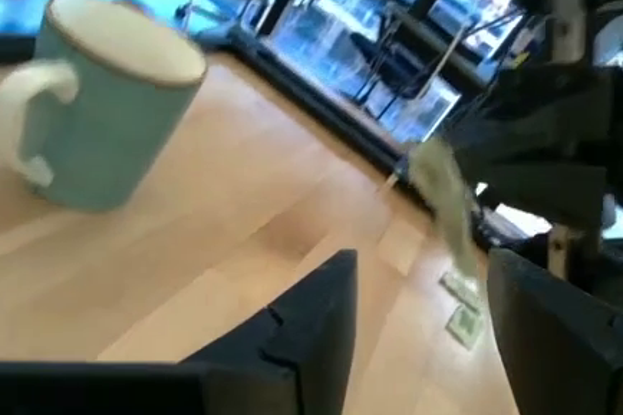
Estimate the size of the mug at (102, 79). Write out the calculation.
Physical size ≈ 13.5 cm
Edges: (38, 191), (142, 13)
Size in the image = √((142 − 38)² + (191 − 13)²) = 206 px
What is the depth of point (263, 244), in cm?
40.3
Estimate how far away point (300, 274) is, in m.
0.401
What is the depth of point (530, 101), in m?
0.206
